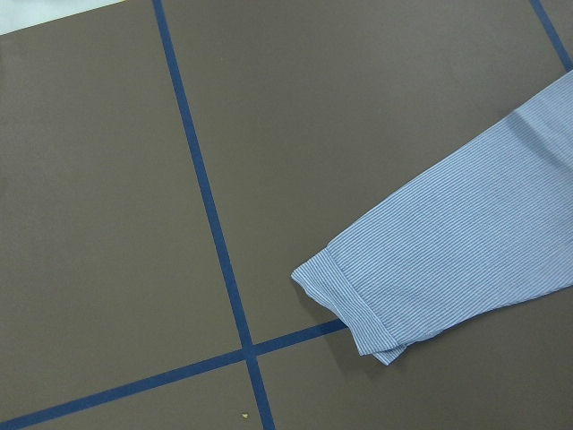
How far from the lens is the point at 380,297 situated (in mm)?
384

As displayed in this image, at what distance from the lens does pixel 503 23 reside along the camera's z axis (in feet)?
1.475

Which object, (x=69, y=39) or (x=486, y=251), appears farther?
(x=69, y=39)

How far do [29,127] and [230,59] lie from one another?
22.0 cm

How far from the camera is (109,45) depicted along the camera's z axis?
0.450 m

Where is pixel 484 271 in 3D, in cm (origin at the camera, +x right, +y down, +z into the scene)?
(18.4, 5.1, 38.8)

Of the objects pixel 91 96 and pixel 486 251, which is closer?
pixel 486 251

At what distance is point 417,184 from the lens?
0.408 meters

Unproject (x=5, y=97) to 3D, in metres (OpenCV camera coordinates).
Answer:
(-0.297, -0.127, 0.438)

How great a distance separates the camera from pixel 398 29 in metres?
0.450

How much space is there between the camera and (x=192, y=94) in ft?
1.430

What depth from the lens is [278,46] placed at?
447mm

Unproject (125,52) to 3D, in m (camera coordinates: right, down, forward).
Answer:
(-0.173, -0.178, 0.448)

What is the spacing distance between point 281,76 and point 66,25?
246mm

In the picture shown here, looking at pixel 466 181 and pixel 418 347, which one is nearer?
pixel 418 347

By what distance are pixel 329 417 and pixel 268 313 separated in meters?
0.103

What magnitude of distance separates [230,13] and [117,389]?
1.301 feet

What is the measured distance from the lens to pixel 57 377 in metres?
0.374

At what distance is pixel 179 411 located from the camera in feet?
1.203

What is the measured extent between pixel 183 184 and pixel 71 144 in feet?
0.413

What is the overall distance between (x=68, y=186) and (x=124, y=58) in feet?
0.491
